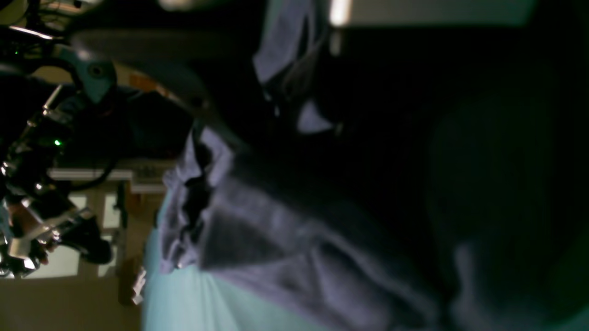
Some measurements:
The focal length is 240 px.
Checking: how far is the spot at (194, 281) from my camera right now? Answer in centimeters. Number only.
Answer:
38.5
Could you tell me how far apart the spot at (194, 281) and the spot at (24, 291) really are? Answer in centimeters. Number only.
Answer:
258.4
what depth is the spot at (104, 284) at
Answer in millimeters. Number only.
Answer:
2255
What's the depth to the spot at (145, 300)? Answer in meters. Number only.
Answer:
0.890
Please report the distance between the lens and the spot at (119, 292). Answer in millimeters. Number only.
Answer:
2230
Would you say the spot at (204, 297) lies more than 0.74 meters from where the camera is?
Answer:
no
